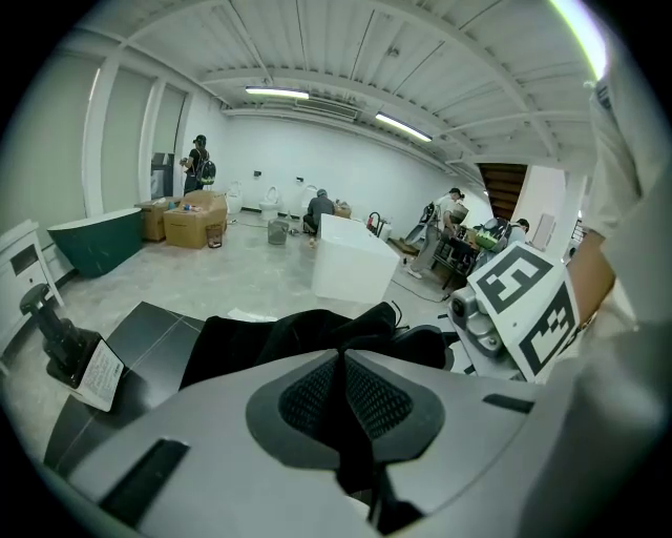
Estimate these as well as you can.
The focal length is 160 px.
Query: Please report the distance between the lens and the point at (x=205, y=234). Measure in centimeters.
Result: about 171.7cm
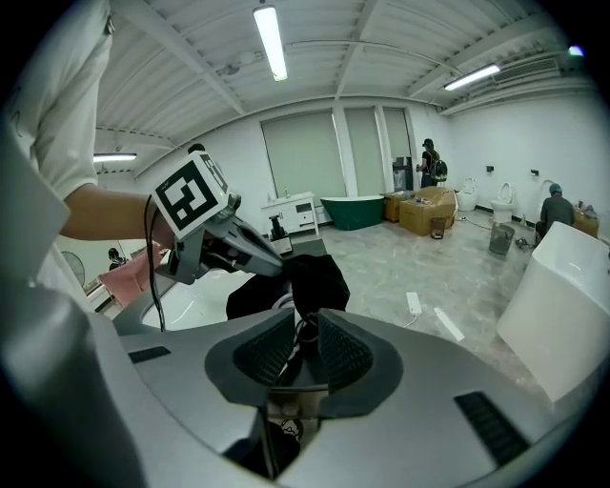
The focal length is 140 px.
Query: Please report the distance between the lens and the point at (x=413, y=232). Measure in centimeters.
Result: about 204.2cm
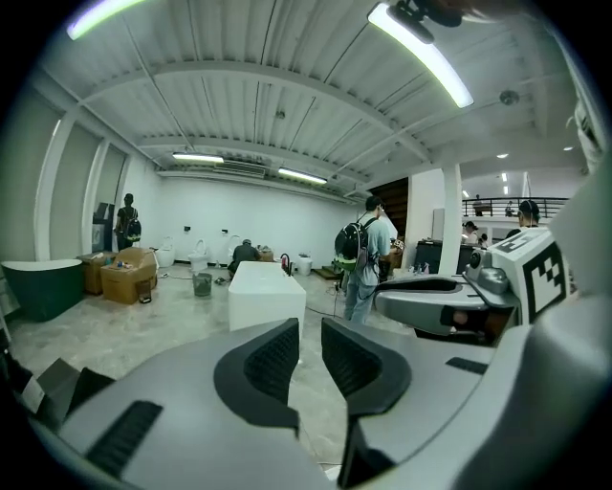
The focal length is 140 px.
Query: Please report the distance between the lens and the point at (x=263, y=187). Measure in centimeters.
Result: about 400.1cm
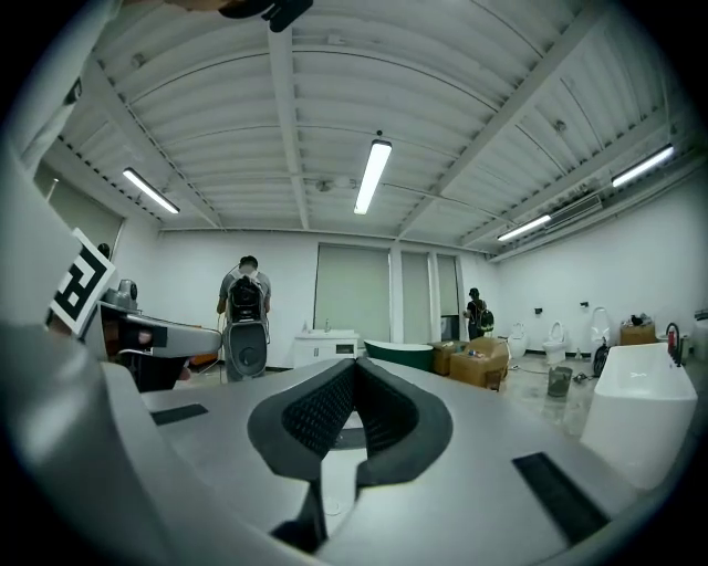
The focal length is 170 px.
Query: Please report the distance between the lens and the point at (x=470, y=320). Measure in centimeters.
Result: about 283.9cm
